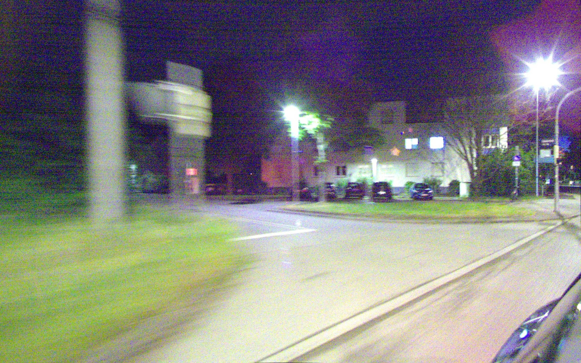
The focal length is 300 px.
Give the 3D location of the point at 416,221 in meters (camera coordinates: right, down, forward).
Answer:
(5.29, 1.71, 12.21)

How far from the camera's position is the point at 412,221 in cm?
1227

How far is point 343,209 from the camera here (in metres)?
15.6

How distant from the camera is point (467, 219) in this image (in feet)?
38.4

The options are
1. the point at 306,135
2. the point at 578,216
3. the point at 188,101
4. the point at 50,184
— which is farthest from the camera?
the point at 306,135

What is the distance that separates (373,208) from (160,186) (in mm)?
36989

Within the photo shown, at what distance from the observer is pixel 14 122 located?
358 inches

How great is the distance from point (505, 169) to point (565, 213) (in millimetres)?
12953

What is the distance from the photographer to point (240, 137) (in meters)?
29.4

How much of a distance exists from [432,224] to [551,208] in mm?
8462

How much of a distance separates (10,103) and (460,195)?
3308 centimetres

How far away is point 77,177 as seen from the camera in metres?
10.1

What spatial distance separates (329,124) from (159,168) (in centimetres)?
3912

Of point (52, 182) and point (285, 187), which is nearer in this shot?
point (52, 182)

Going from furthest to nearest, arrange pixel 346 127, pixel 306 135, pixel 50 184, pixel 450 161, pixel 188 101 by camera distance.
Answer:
pixel 450 161
pixel 306 135
pixel 346 127
pixel 50 184
pixel 188 101

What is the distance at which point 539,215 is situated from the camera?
12.3 metres

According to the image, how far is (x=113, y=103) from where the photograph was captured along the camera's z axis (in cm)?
715

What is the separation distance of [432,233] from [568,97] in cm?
1145

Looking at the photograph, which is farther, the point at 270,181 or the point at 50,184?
the point at 270,181

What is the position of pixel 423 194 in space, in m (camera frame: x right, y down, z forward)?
(12.03, 1.35, 26.46)

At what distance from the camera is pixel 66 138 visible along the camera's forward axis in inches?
397

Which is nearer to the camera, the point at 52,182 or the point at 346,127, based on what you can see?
the point at 52,182

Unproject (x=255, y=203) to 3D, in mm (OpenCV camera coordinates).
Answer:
(-2465, 1901, 23555)
